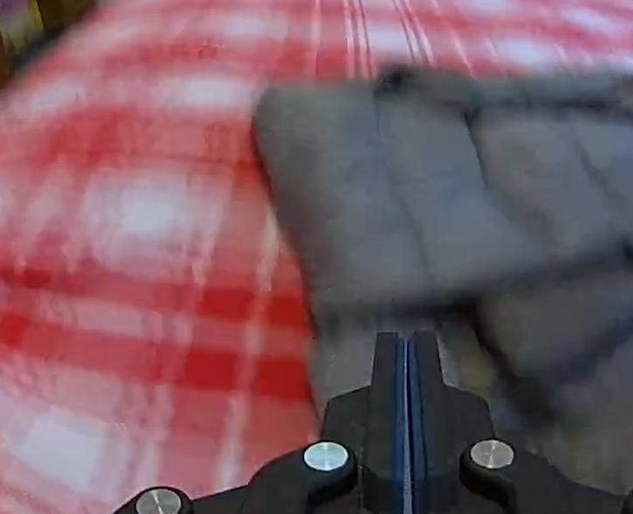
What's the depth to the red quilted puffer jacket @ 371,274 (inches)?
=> no red quilted puffer jacket in this image
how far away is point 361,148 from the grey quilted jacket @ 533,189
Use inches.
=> 4.3 inches
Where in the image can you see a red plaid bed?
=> 42,268
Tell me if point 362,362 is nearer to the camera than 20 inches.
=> yes
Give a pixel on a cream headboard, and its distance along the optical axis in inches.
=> not in this picture
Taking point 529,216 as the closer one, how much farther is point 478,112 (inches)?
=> 3.9 inches
